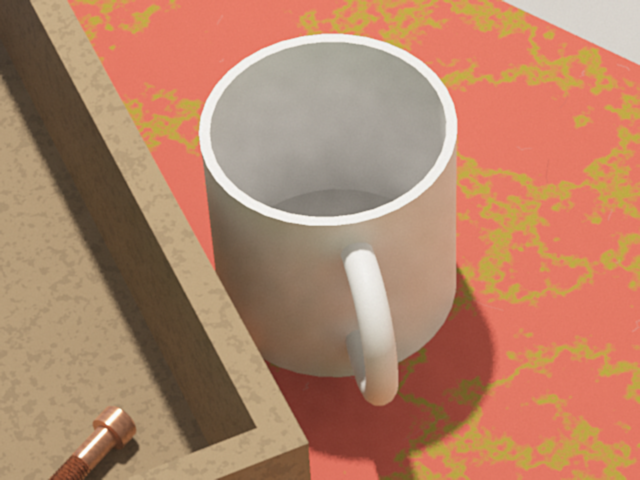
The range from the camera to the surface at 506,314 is 0.815 meters.
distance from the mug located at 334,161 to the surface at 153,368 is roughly 0.095 meters
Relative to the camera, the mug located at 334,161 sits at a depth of 0.836 meters.
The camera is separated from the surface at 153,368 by 0.803 meters.
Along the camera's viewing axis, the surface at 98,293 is 0.824 meters out.
